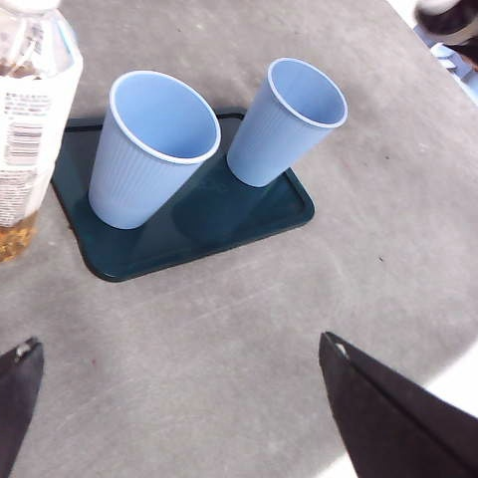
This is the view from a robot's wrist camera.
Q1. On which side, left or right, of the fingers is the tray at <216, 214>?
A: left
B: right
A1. B

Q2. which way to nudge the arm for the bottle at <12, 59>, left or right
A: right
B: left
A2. B

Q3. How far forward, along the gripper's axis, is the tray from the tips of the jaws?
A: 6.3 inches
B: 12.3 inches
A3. B

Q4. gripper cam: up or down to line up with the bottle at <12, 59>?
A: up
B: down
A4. A

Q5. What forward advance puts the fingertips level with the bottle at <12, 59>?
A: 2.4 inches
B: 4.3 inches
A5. B

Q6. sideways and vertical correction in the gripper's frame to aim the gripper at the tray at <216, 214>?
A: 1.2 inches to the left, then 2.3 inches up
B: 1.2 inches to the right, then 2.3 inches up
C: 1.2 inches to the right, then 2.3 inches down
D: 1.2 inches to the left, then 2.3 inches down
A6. C

